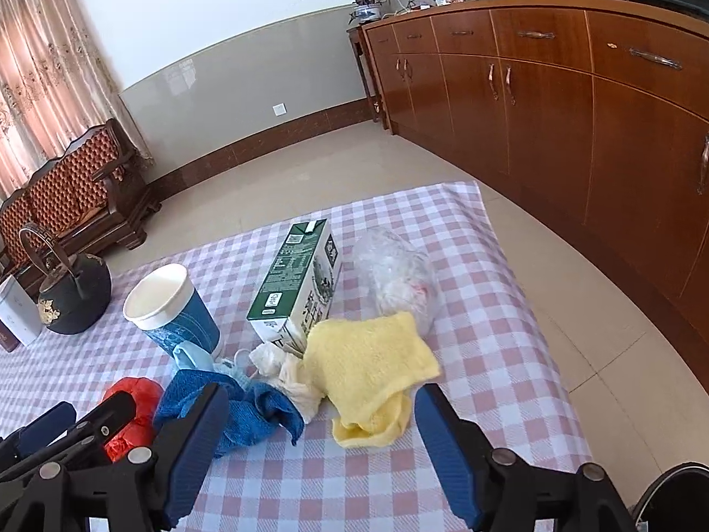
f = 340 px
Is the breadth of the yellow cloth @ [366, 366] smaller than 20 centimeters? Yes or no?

yes

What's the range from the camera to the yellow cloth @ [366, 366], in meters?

0.182 meters

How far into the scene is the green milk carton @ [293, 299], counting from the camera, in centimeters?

24.3 centimeters

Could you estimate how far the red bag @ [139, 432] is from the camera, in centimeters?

22.0 centimeters

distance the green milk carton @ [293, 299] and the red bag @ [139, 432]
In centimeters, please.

16.2 centimeters

